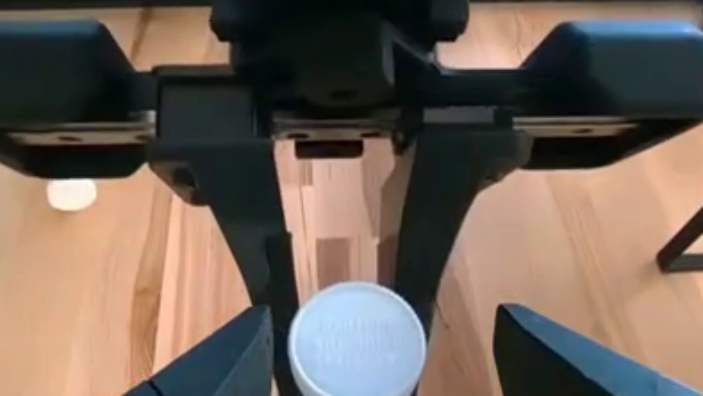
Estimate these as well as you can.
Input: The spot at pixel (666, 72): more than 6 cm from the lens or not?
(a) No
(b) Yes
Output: (b)
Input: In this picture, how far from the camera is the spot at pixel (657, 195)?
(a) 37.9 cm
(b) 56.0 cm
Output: (a)
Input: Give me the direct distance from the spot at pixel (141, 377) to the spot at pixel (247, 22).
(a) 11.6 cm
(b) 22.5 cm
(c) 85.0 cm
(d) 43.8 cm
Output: (b)
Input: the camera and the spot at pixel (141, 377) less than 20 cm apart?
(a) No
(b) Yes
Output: (a)
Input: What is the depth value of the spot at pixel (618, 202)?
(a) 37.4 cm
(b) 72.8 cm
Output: (a)
